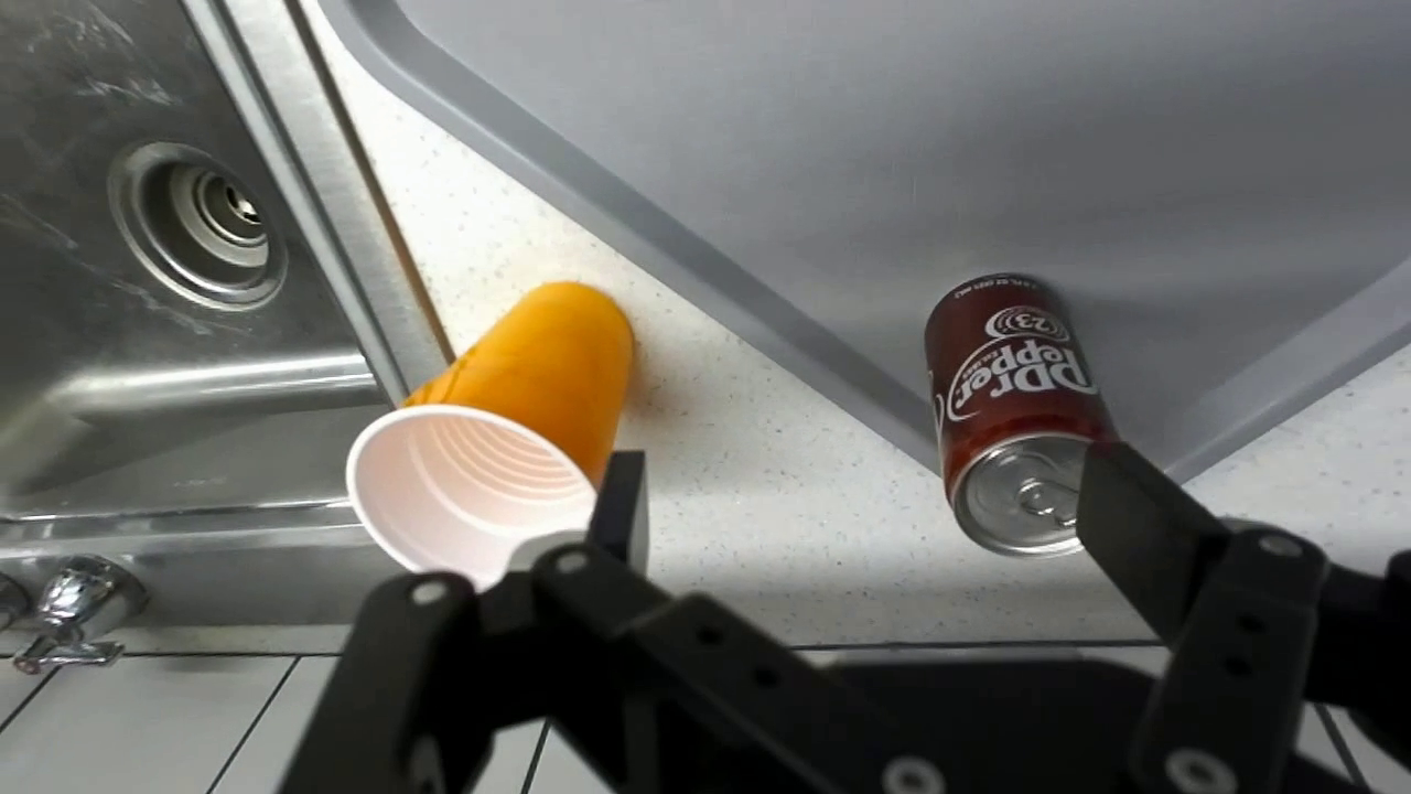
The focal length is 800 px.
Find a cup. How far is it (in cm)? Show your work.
Location: (477, 467)
Endpoints: (388, 553), (632, 349)
Apparent size = sqrt((632 - 388)**2 + (553 - 349)**2) = 318 px
Actual size ~ 12.6 cm
Depth = focal length * actual size / apparent size = 800 * 12.6 / 318 = 31.7 cm
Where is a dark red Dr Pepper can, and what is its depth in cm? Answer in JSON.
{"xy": [1016, 400], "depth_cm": 25.5}
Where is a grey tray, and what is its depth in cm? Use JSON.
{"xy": [830, 156], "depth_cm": 30.6}
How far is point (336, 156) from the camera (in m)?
0.333
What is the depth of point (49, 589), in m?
0.514
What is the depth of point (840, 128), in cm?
29.9
